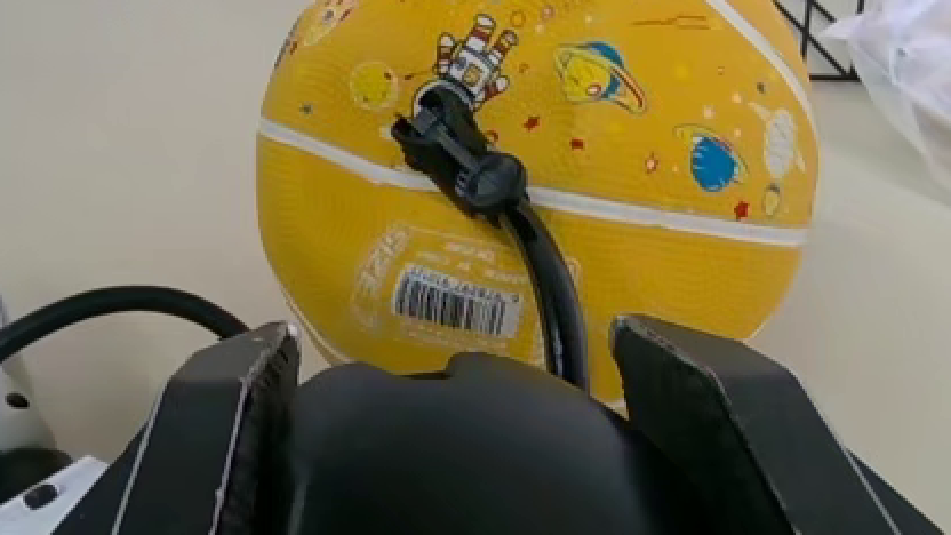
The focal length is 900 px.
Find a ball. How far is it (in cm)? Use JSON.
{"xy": [620, 51], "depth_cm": 20.2}
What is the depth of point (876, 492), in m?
0.062
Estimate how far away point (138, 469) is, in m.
0.067
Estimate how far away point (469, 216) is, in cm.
19.9
